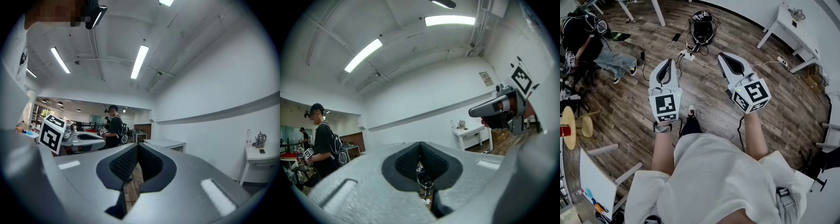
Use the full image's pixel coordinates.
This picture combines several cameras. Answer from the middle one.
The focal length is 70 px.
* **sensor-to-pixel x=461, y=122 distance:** 163cm
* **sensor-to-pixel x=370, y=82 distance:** 209cm
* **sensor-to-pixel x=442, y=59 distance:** 195cm
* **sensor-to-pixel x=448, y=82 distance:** 188cm
